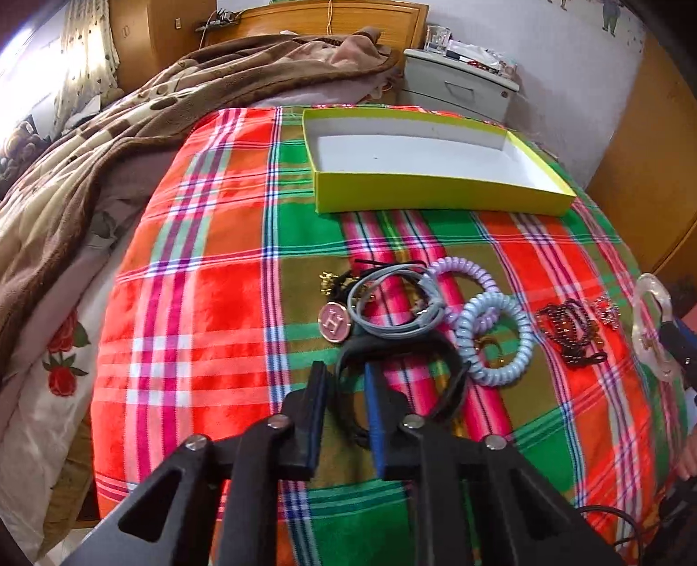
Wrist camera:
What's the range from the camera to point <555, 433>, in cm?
10.6 centimetres
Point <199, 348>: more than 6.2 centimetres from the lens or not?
yes
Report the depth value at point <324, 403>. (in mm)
93 millimetres
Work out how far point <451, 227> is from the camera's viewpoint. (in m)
0.196 metres
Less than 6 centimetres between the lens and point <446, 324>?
no
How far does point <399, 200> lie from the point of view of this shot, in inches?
7.5 inches
